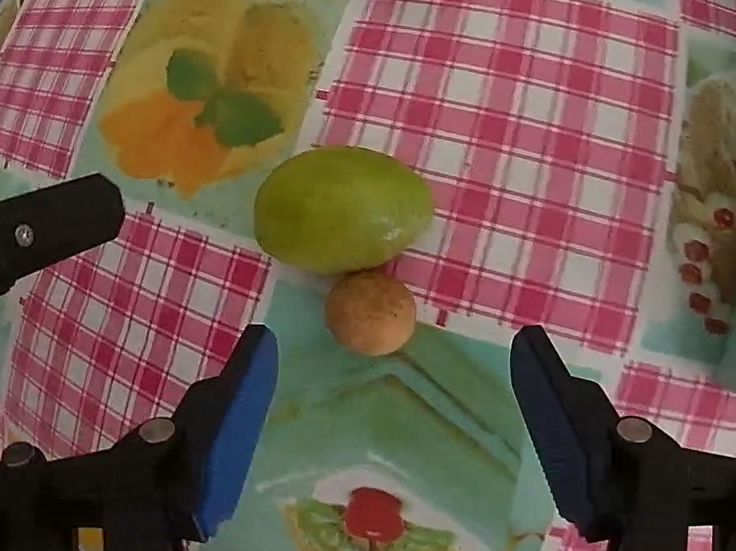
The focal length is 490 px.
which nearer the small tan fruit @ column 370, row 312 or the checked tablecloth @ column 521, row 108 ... small tan fruit
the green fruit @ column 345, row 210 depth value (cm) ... 13.5
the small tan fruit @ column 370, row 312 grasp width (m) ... 0.027
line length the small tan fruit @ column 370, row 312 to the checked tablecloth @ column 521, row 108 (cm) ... 8.5
